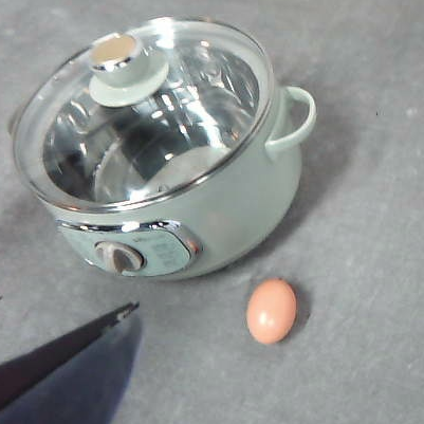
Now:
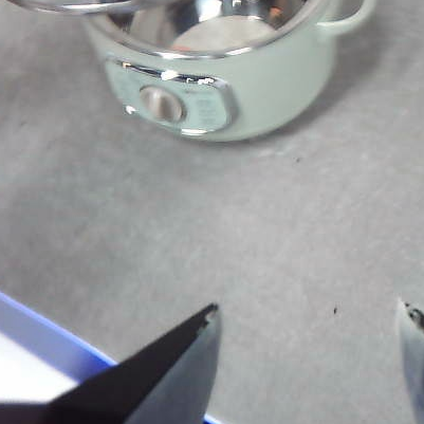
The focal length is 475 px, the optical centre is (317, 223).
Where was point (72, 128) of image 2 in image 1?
[48, 292]
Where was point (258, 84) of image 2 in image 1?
[213, 216]
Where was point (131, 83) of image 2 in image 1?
[85, 242]
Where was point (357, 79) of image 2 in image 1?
[330, 183]
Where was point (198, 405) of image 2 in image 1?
on the gripper
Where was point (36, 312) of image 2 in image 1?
out of view
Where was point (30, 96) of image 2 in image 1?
[8, 267]
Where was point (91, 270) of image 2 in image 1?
out of view
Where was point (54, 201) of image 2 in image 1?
hidden
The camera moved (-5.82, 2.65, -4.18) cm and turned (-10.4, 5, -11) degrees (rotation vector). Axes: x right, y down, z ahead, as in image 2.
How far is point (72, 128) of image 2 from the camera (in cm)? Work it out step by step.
Match in image 1: (48, 292)
Lens distortion: small
Without the rotation = (48, 292) rotated by (10.4, -5, 11) degrees = (-10, 148)
Disparity in x = -10 - 72 = -82 px
Pixels from centre = -10 - 317 = -327 px
Depth = (focal length × move right - pixels from centre × move ahead) / disparity = (475 × (-5.82) - (-327) × (-4.18)) / (-82) = (-2764.5 - 1366.86) / (-82) = -4131.36 / (-82) = 50.4 cm
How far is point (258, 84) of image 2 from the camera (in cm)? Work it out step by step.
Match in image 1: (213, 216)
Lens distortion: small
Without the rotation = (213, 216) rotated by (10.4, -5, 11) degrees = (178, 103)
Disparity in x = 178 - 258 = -80 px
Pixels from centre = 178 - 317 = -139 px
Depth = (focal length × move right - pixels from centre × move ahead) / disparity = (475 × (-5.82) - (-139) × (-4.18)) / (-80) = (-2764.5 - 581.02) / (-80) = -3345.52 / (-80) = 41.8 cm
